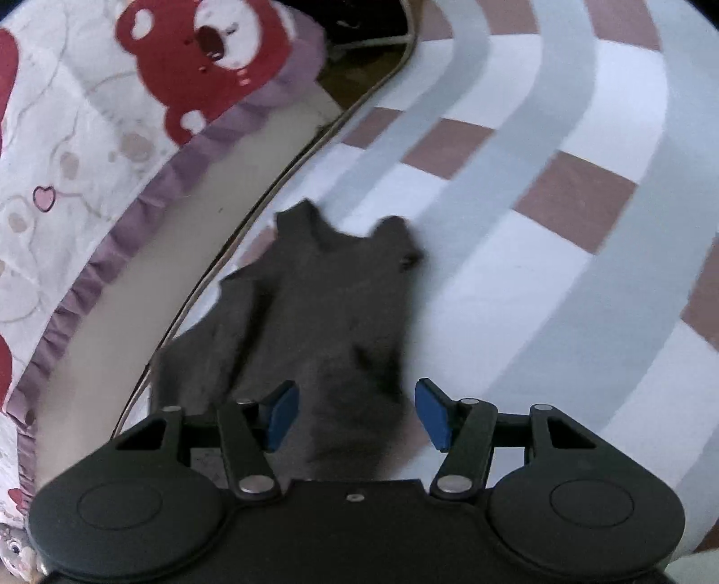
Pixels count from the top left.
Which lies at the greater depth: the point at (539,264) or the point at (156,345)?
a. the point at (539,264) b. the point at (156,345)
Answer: b
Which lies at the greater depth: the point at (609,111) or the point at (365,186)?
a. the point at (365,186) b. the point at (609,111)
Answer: a
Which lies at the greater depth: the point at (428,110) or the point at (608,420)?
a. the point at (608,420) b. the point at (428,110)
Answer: b
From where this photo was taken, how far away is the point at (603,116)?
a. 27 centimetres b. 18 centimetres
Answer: b
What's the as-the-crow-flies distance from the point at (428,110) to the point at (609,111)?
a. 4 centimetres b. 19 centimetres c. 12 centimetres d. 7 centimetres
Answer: b
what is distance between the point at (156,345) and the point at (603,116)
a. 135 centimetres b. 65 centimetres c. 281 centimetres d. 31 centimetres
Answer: b
